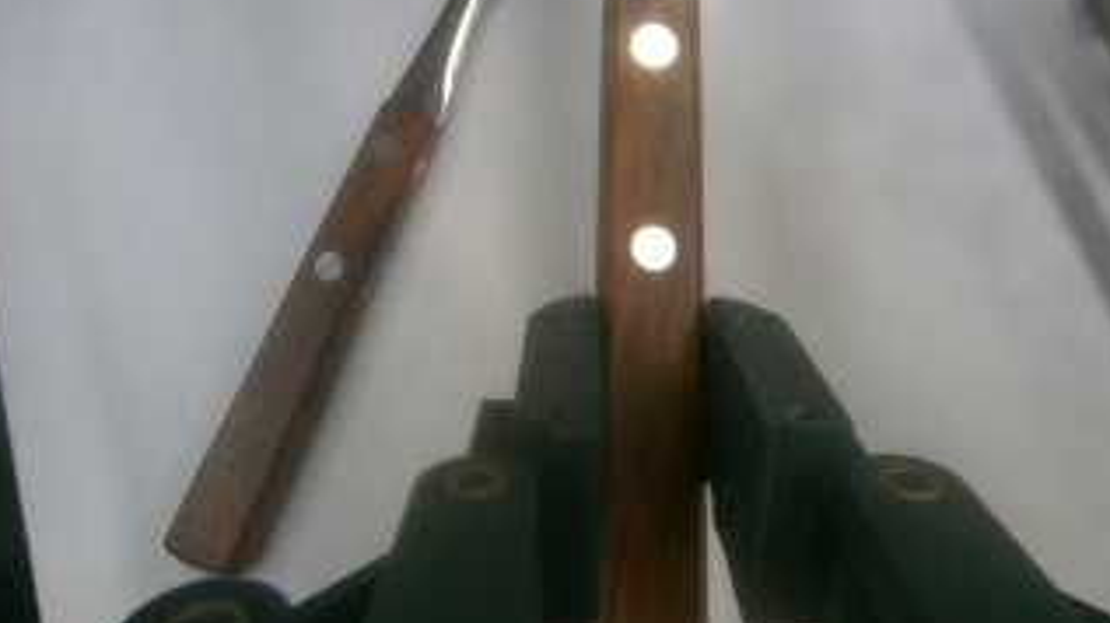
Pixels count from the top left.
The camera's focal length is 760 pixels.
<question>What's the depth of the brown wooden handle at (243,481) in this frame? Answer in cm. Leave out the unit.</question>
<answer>14.2</answer>
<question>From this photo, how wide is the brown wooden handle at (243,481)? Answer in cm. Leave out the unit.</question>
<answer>1.4</answer>
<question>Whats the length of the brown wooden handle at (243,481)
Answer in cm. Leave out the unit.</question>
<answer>9.6</answer>
